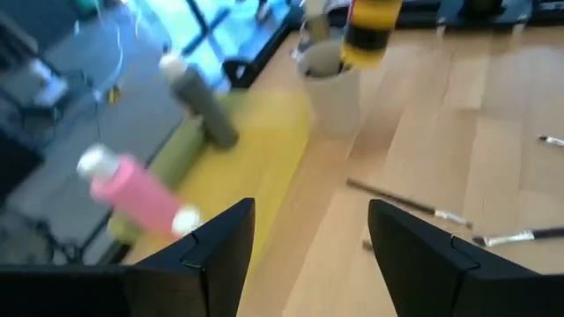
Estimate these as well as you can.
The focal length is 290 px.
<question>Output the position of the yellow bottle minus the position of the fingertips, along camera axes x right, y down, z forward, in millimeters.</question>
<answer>(47, -114, 73)</answer>
